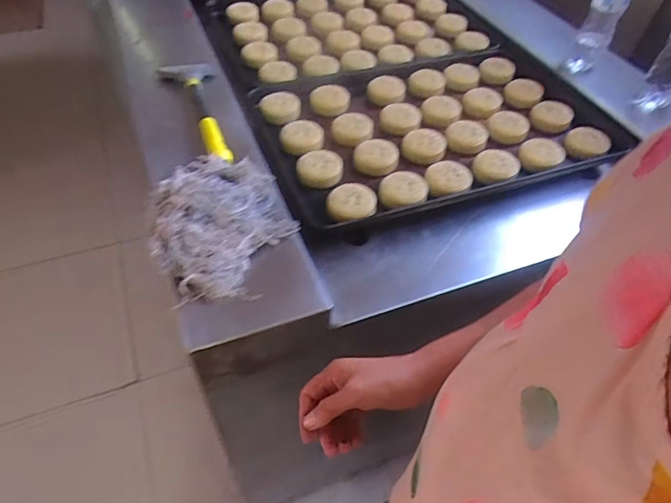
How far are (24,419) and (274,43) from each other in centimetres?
120.0

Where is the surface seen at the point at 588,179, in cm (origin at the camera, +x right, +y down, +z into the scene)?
(45.9, -13.1, 86.3)

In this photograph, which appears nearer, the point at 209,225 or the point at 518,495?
the point at 518,495

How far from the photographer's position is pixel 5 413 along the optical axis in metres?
1.31

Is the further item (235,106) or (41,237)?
(41,237)

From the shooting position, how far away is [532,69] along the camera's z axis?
105.2cm

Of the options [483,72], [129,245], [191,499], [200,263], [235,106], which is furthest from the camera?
[129,245]

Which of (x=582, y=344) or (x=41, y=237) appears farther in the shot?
(x=41, y=237)

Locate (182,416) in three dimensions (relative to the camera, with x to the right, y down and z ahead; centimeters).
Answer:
(-42.5, 46.0, 132.4)

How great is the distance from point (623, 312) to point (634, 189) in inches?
3.12

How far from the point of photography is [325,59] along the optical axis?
1.00m

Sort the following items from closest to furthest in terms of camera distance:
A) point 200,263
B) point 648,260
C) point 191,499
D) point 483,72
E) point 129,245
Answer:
point 648,260 → point 200,263 → point 483,72 → point 191,499 → point 129,245

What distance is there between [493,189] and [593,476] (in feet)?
1.95

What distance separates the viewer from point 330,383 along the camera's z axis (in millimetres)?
475

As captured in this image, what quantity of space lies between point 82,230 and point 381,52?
1307mm

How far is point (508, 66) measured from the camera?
1.04 metres

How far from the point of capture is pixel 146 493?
117.1 cm

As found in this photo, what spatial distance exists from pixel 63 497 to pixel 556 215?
129.9 cm

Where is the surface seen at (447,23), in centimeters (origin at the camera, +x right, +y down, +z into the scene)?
(28.3, -57.5, 119.8)

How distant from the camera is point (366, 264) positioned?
27.82 inches

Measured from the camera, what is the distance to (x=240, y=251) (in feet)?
1.96

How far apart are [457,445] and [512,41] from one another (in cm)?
114.6

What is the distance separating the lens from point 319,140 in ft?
2.76
